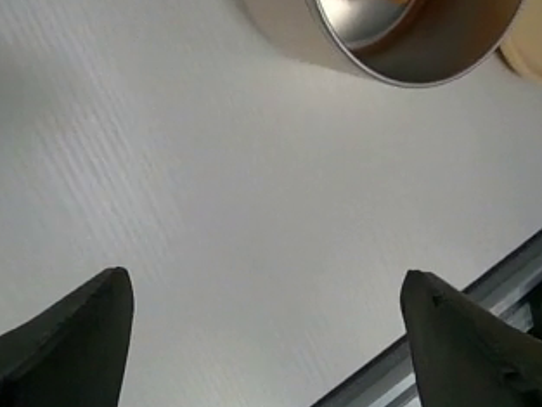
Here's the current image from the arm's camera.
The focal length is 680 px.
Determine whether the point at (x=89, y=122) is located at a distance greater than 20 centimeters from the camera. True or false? True
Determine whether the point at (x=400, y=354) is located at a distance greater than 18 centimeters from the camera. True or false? True
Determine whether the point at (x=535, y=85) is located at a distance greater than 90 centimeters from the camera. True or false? False
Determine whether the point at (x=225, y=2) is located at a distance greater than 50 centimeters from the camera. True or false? False
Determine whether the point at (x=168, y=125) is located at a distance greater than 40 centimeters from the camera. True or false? False
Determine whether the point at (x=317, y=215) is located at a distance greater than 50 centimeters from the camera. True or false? False
